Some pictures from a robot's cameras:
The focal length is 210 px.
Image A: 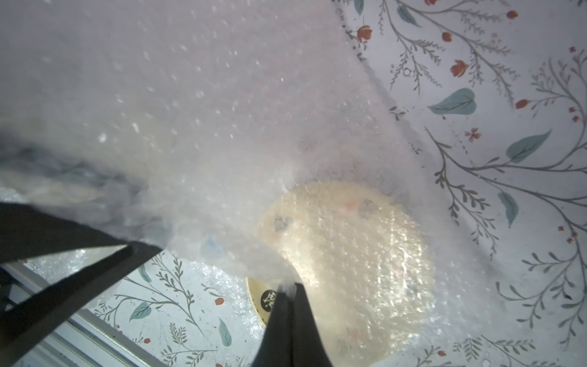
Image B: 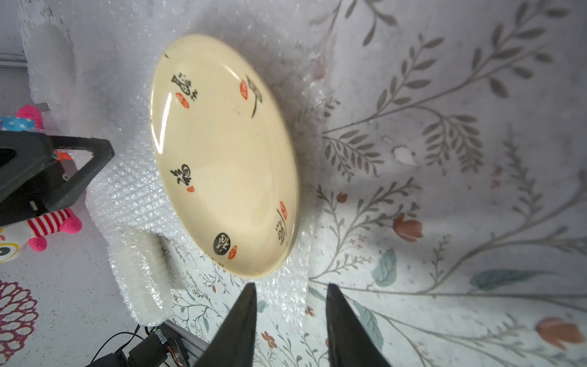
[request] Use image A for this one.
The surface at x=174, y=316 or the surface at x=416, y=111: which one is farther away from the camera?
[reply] surface at x=174, y=316
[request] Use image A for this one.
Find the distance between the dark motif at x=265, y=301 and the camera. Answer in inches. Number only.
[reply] 7.6
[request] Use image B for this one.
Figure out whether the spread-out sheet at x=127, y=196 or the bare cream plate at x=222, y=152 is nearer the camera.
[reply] bare cream plate
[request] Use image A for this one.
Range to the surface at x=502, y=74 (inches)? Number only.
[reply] 6.2
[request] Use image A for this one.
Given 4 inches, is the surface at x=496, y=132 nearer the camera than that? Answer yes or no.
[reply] No
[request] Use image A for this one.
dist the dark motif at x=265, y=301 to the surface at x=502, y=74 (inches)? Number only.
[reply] 10.4
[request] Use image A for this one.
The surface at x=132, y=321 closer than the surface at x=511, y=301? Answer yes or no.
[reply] No
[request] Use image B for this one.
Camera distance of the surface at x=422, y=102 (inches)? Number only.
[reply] 3.1
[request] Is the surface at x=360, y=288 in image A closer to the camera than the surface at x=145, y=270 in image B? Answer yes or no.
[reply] Yes
